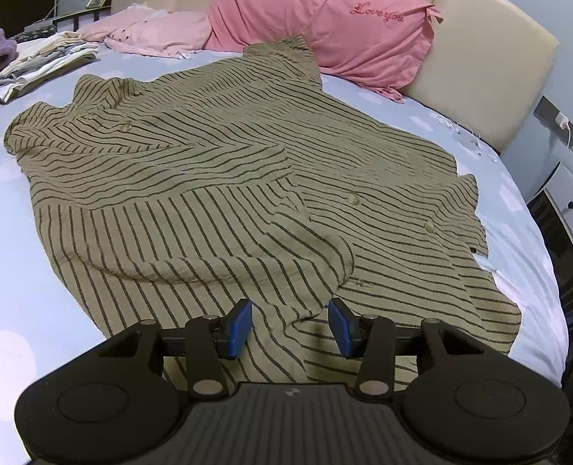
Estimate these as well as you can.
[request] Is the pink pillow at (328, 34) nearer than 150 cm to the camera or not?
[reply] Yes
[request] Is the shirt at (222, 182) nearer than 10 cm to the camera or not?
[reply] No
[request] Is the spot at pixel (384, 17) nearer than 100 cm to the camera or not?
[reply] Yes
[request] Is the spot at pixel (353, 342) nearer than 4 cm to the camera or not?
[reply] No
[request] Is the spot at pixel (274, 389) nearer than 4.3 cm to the camera or not?
[reply] No
[request] Is the spot at pixel (358, 292) nearer than 9 cm to the camera or not?
[reply] No
[request] If I'm looking through this camera, how far away is the cream headboard at (487, 69) in centimeters?
[reply] About 56 cm from the camera.
